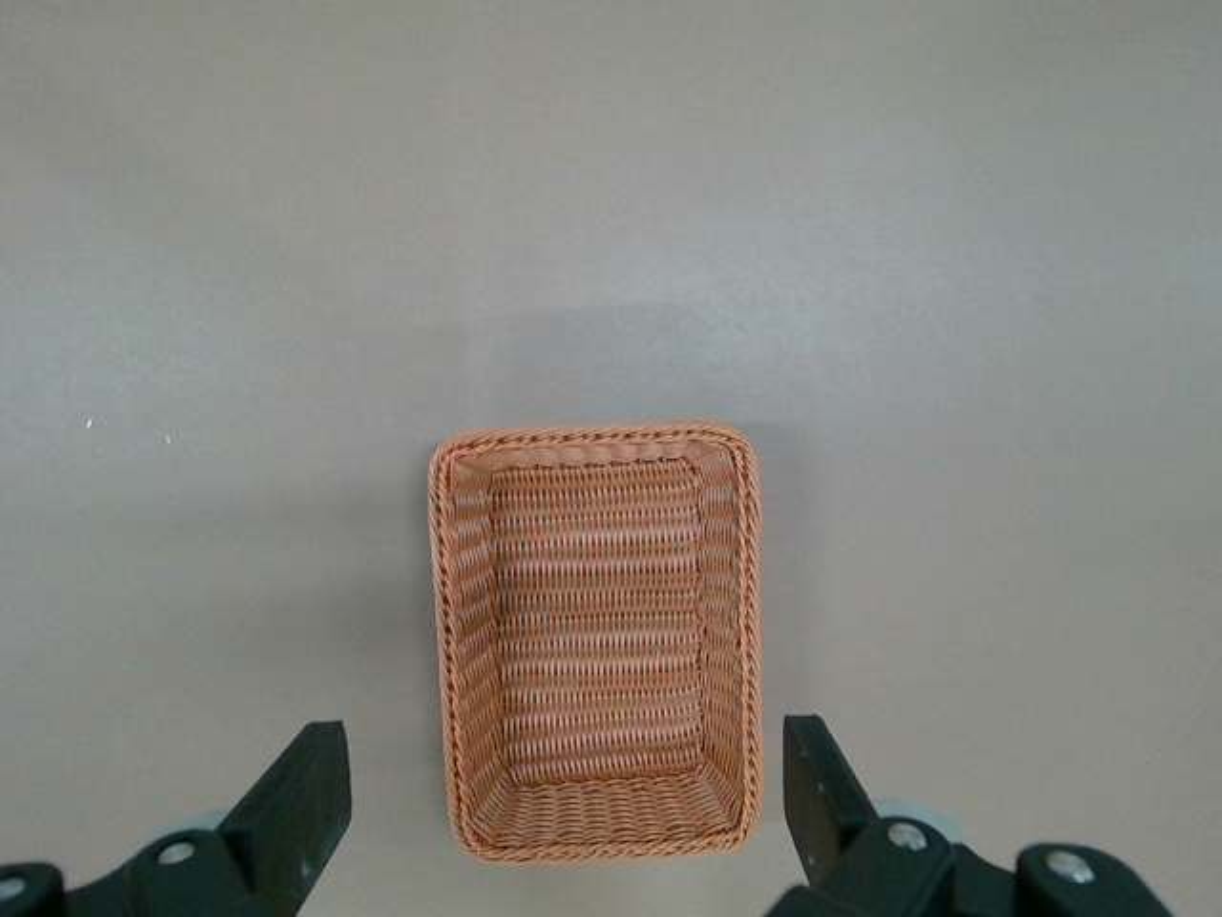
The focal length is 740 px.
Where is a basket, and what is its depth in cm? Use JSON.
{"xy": [596, 549], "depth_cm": 60.1}
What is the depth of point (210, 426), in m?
0.593
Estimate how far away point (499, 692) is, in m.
0.611
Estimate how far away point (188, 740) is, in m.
0.617
